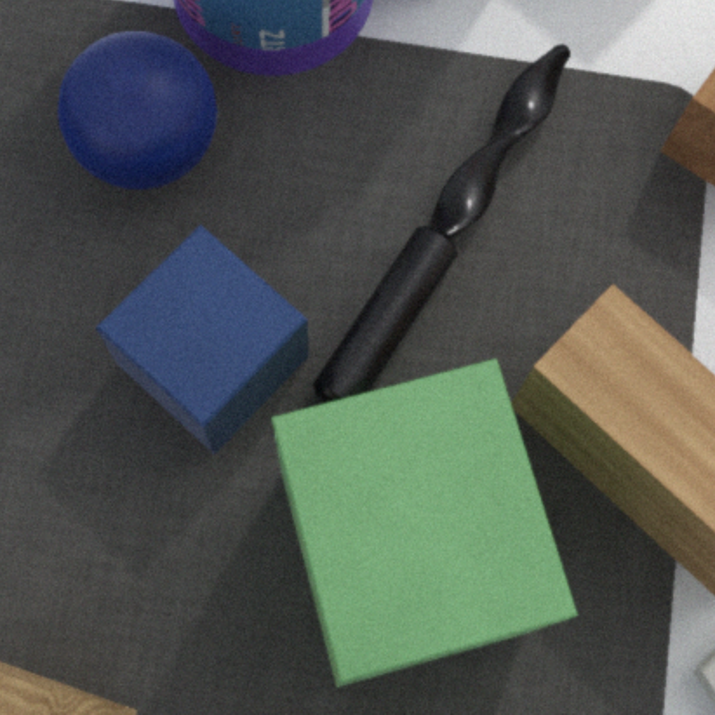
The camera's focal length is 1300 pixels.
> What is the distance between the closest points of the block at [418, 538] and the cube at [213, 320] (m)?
0.015
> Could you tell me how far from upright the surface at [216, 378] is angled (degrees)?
90
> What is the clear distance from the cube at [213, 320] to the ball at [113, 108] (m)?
0.020
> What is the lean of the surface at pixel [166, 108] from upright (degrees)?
54
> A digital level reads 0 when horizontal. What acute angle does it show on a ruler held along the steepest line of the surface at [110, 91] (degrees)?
17
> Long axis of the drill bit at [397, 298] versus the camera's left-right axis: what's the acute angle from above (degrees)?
58
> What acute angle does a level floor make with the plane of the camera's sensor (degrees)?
15
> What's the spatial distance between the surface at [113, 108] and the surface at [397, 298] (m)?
0.083
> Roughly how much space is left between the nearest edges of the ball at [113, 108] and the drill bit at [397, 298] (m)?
0.055
